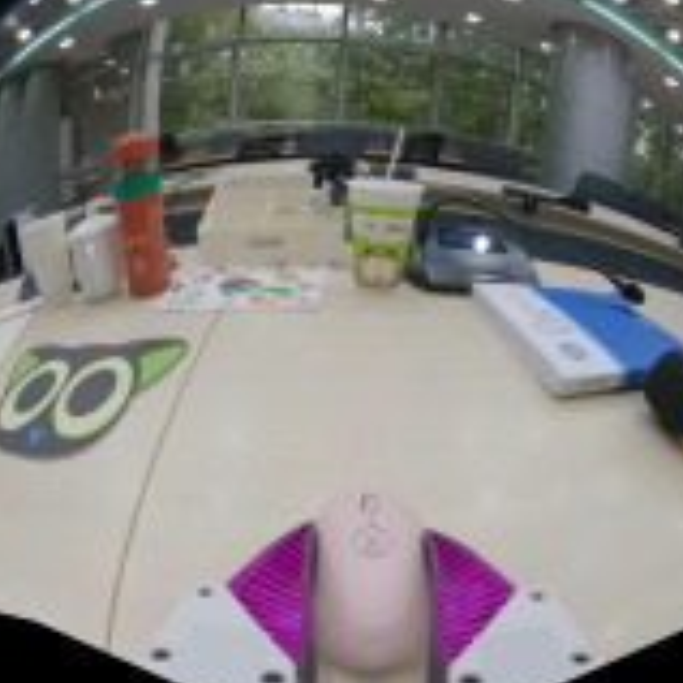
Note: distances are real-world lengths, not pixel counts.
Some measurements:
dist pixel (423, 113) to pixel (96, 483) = 541.5 cm
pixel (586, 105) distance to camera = 255.8 cm
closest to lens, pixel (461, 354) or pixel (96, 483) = Pixel (96, 483)
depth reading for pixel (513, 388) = 30.9 cm
